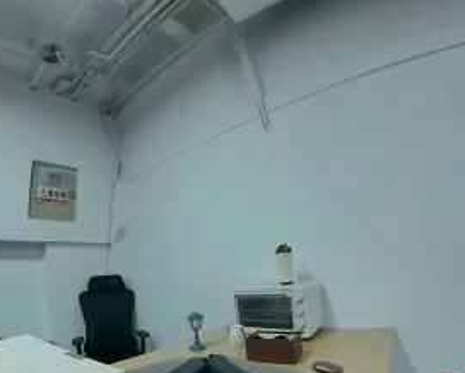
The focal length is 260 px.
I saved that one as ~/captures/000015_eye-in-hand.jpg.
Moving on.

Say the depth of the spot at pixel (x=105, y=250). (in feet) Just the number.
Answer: 8.0
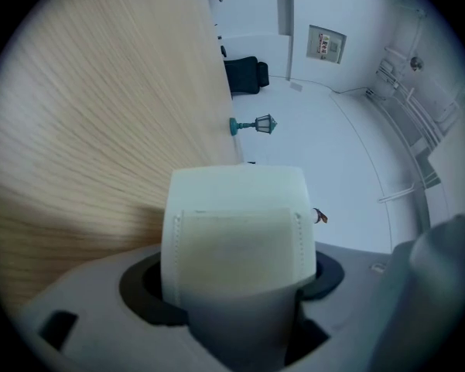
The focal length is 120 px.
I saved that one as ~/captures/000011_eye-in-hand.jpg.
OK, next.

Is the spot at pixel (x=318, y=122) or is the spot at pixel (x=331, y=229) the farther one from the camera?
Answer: spot at pixel (x=318, y=122)
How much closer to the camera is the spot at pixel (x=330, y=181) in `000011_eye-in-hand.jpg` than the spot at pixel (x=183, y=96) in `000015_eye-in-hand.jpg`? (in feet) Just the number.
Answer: 5.2
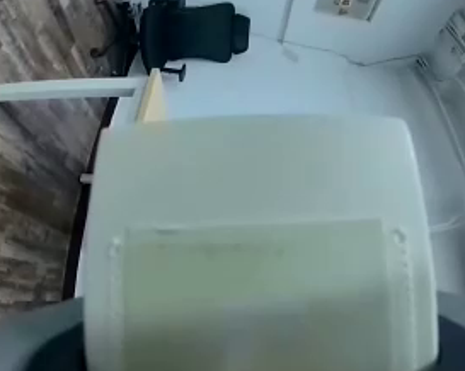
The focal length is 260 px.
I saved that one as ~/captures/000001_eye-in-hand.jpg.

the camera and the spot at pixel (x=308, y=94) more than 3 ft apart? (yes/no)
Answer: yes
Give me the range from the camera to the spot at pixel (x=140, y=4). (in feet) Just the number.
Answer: 6.0
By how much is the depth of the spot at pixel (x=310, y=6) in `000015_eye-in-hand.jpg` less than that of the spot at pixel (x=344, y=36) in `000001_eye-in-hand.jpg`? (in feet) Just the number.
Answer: 0.9
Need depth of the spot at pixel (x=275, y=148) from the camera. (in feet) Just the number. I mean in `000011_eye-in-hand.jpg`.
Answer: 3.3
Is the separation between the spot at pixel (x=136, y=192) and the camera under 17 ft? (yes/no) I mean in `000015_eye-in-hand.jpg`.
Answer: yes
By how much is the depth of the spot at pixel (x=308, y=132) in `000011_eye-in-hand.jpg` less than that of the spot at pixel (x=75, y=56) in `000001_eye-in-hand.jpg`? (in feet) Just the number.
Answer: 1.3
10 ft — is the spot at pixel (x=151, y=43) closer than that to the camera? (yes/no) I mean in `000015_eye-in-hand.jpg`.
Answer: yes
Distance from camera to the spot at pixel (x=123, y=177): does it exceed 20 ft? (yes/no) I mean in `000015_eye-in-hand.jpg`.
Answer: no
